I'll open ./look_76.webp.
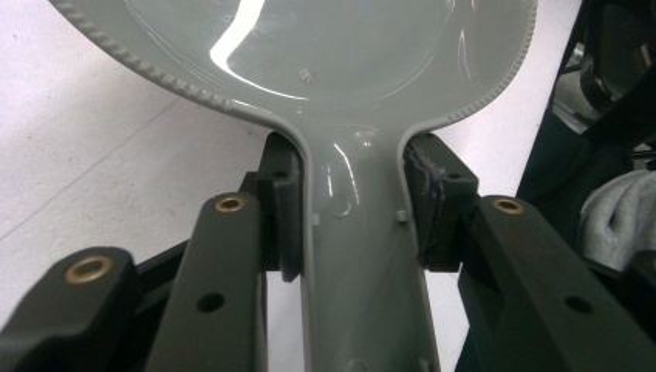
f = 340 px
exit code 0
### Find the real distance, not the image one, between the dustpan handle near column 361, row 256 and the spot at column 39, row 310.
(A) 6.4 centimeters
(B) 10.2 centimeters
A

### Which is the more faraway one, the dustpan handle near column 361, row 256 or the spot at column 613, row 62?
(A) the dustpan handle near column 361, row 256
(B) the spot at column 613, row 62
B

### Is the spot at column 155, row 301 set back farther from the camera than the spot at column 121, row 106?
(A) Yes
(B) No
B

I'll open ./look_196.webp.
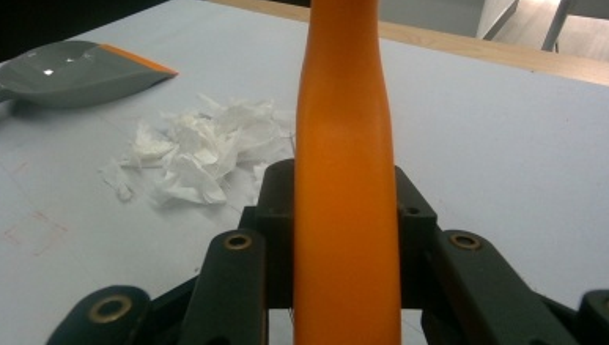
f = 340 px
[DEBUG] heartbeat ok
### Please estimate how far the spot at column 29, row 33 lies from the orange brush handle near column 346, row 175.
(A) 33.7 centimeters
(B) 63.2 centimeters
B

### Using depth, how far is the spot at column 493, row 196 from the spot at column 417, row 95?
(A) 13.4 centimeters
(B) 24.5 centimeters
A

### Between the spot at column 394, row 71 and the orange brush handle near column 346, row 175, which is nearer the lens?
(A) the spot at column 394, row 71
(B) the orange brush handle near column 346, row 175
B

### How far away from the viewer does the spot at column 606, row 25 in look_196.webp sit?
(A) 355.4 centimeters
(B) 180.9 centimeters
B

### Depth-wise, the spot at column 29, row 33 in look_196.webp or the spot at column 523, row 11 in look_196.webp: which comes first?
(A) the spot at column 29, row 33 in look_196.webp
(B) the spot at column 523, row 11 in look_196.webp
A

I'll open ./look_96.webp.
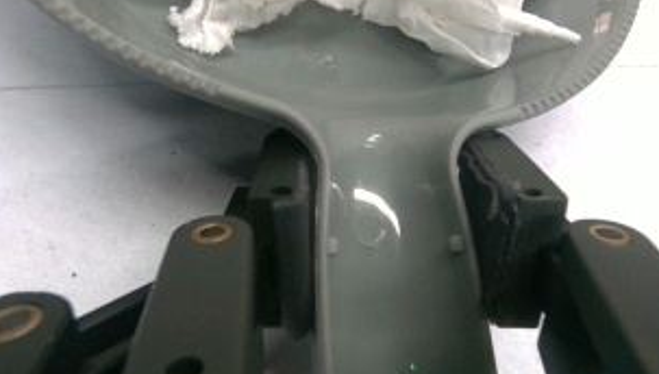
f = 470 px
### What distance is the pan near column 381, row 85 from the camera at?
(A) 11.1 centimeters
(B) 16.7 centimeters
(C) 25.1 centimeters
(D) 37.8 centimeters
A

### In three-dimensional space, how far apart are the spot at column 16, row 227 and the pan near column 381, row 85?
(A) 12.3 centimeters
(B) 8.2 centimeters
B

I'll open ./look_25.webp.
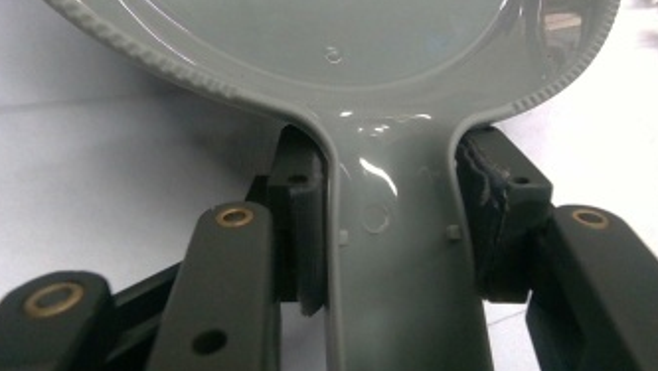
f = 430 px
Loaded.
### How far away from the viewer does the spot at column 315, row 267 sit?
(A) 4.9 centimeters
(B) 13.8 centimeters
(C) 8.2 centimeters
C

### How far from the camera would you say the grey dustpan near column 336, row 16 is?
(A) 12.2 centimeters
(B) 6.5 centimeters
A

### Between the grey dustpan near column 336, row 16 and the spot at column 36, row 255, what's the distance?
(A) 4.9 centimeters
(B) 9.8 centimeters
B

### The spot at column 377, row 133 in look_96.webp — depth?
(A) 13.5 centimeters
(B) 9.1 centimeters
B

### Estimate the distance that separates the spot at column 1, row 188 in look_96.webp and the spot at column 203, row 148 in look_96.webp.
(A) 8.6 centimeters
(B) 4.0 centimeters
B

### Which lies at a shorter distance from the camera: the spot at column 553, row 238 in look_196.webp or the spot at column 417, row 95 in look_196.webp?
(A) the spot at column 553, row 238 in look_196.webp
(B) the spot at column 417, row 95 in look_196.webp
A

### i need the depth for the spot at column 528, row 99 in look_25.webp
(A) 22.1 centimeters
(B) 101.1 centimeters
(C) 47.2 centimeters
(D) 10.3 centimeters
D

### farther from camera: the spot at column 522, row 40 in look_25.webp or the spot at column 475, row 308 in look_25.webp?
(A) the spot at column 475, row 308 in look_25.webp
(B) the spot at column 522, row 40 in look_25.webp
B

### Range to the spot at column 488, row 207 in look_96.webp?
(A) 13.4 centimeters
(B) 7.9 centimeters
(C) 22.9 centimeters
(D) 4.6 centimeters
B

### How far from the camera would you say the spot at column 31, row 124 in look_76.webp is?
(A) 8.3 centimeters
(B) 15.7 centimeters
B

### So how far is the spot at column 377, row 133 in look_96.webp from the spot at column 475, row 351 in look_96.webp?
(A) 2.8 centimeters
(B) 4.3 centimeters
B

